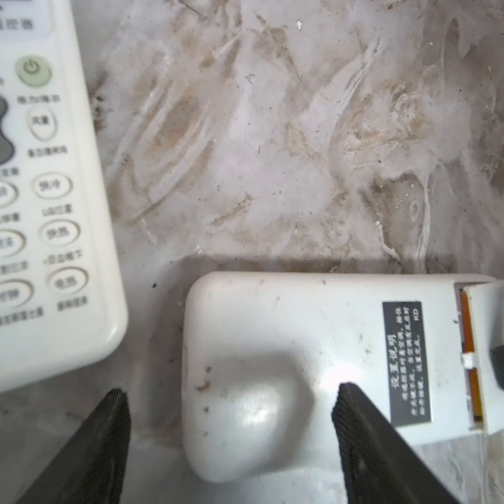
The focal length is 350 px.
Relative to the gripper, the face-up white plastic remote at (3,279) is on the left.
Measured at the fingertips, my distance to the green button is 100 millimeters.
The distance separating the black label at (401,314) from the fingertips is 68 millimeters.
The scene depth at the face-up white plastic remote is 83 millimeters.
To point straight at the face-up white plastic remote, the robot's hand shifts in its camera picture up.
